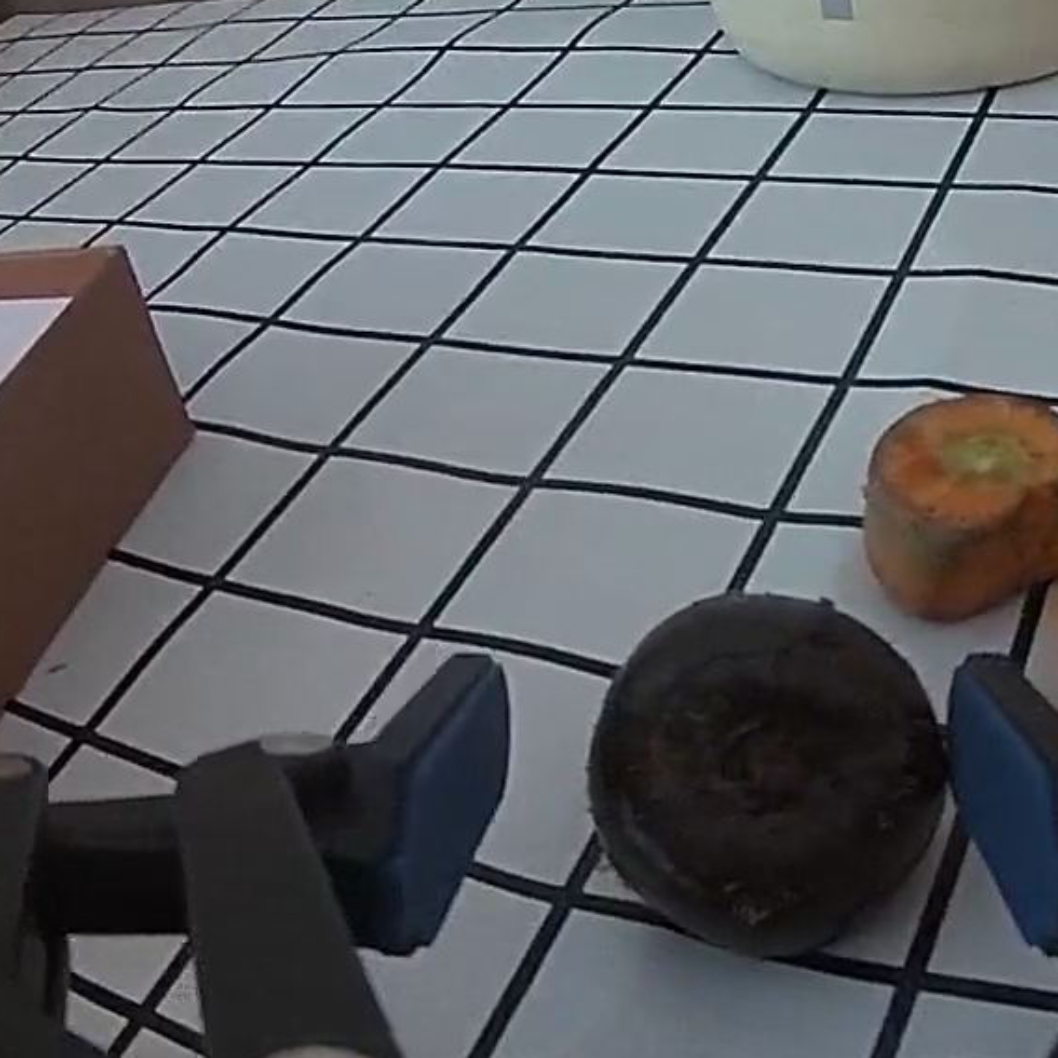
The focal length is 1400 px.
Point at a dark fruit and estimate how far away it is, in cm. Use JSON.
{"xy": [770, 796], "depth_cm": 15.6}
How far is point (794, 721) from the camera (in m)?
0.159
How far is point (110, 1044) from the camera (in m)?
0.155
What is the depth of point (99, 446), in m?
0.247
